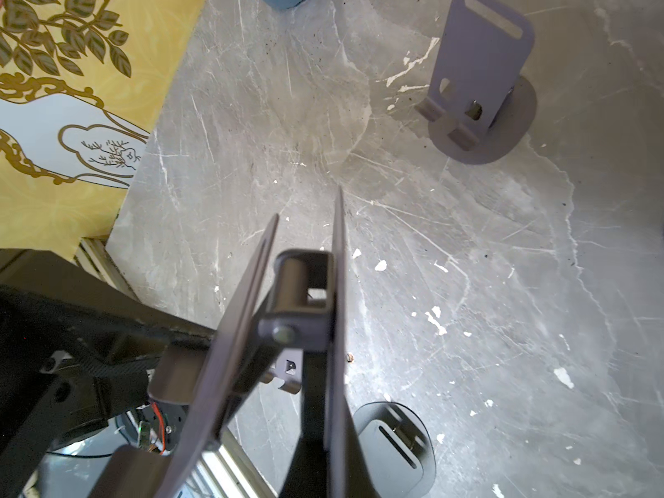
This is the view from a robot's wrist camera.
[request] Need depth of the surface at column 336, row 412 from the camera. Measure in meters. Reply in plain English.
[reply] In this image, the depth of the surface at column 336, row 412 is roughly 0.071 m.
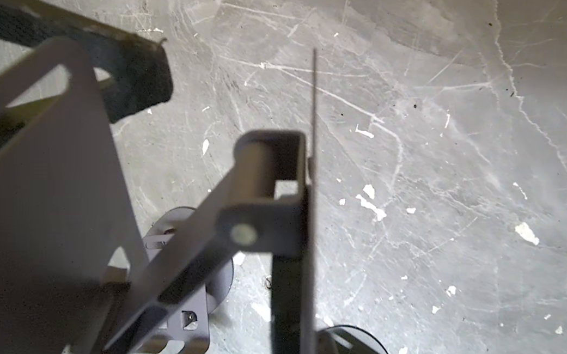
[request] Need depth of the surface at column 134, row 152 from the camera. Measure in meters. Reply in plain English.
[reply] In this image, the depth of the surface at column 134, row 152 is roughly 0.326 m.
